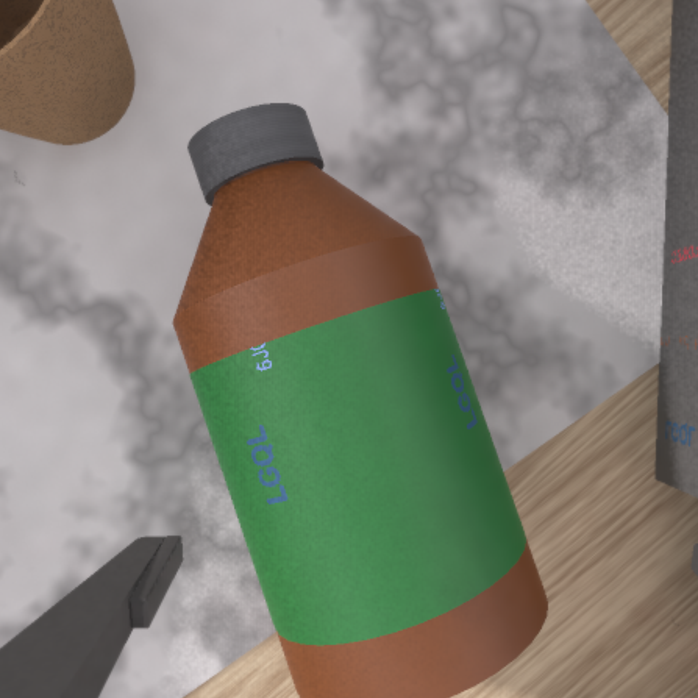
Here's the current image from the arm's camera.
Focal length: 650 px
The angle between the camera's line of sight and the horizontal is 89°.
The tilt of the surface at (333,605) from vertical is 67°.
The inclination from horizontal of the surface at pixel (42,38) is 86°.
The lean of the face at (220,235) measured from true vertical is 42°.
